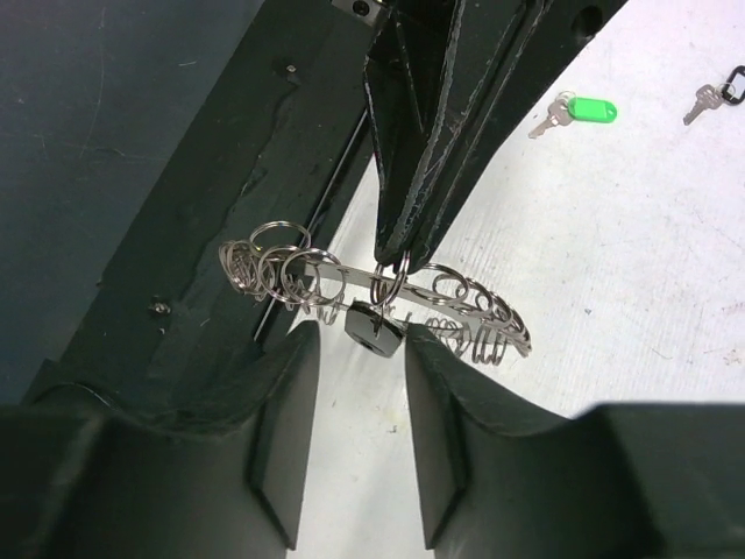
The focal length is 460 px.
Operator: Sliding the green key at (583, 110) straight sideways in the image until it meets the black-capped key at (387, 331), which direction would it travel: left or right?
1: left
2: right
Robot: 1
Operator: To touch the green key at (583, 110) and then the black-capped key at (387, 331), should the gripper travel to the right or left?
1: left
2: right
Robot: 1
